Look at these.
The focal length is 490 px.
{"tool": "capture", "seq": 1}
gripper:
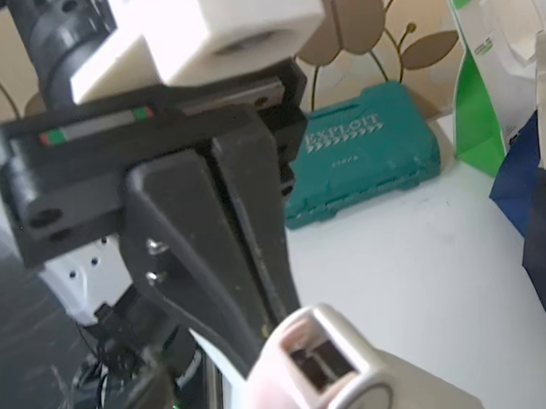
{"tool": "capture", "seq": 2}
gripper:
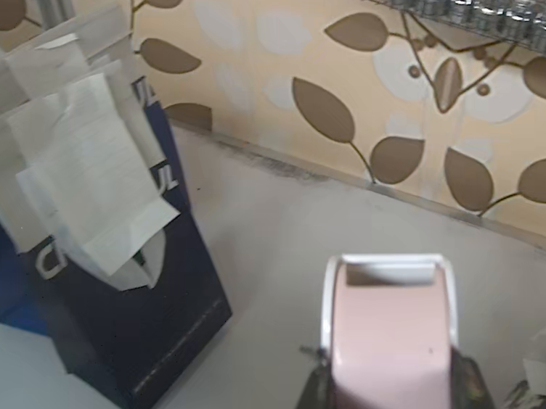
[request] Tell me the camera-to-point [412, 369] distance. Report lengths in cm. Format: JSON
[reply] {"result_cm": 9.1}
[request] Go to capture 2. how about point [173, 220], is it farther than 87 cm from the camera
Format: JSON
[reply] {"result": false}
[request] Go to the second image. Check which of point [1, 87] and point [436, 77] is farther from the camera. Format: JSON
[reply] {"result": "point [436, 77]"}
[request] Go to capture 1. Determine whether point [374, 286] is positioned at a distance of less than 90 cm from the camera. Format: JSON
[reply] {"result": true}
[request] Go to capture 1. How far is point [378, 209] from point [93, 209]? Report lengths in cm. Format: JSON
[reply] {"result_cm": 54.0}
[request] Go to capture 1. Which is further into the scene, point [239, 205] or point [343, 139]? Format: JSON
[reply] {"result": "point [343, 139]"}
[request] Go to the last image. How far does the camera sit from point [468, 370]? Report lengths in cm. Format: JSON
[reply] {"result_cm": 9.1}
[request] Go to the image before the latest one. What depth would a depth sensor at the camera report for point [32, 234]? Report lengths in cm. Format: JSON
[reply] {"result_cm": 17.6}
